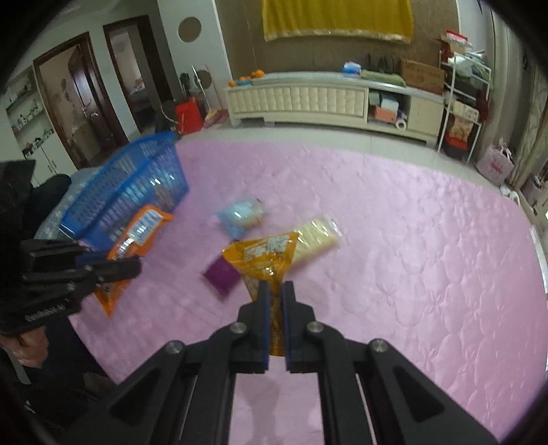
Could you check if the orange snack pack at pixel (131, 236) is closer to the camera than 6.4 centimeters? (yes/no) No.
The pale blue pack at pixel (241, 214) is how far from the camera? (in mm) 317 millimeters.
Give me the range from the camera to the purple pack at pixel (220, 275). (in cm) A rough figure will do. 27 centimeters.
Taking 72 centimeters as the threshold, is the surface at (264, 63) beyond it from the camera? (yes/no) Yes.
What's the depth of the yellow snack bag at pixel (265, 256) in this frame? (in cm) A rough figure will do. 12 centimeters.
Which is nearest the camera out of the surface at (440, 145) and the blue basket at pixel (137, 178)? The blue basket at pixel (137, 178).
